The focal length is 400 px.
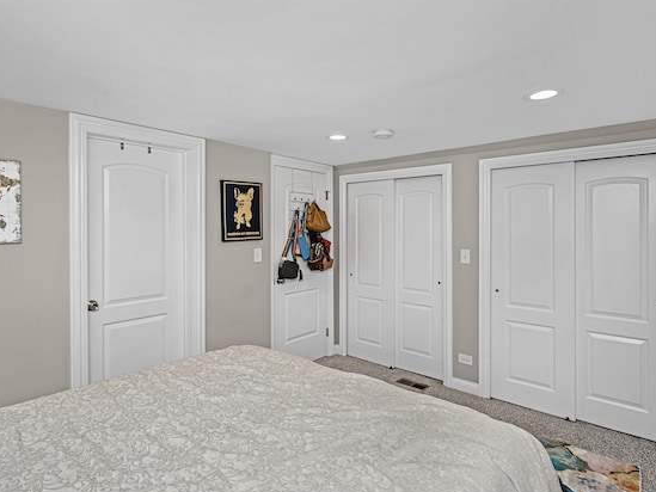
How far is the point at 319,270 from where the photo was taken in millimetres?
4304

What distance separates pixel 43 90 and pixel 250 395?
191cm

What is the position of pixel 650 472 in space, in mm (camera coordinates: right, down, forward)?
(1923, 1350, 2370)

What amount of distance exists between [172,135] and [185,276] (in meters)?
1.08

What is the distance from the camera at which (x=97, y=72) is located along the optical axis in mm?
1886

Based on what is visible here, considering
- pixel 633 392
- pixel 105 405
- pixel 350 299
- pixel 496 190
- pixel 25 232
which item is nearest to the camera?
pixel 105 405

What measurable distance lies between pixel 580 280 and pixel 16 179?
149 inches

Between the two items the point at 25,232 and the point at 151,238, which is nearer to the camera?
the point at 25,232

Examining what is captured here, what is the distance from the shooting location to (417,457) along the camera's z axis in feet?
4.37

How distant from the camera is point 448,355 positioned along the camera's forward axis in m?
3.70

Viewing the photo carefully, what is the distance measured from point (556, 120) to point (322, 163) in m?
2.31

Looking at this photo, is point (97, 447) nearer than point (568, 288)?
Yes

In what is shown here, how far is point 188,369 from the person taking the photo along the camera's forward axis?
7.24 feet

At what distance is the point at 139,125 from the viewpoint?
2.80 meters

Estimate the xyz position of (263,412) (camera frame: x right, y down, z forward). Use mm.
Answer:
(-273, 705, 1688)

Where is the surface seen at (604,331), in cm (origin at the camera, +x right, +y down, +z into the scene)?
(201, 62, 290)

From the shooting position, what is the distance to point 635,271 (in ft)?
9.07

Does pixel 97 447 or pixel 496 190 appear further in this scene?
pixel 496 190

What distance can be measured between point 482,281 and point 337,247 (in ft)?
5.51

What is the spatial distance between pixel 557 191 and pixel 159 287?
10.3 ft

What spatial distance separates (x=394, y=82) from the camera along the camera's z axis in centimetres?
201

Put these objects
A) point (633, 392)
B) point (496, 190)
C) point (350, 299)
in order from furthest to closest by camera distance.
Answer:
point (350, 299) > point (496, 190) > point (633, 392)

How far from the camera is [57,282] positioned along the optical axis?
2.46 meters
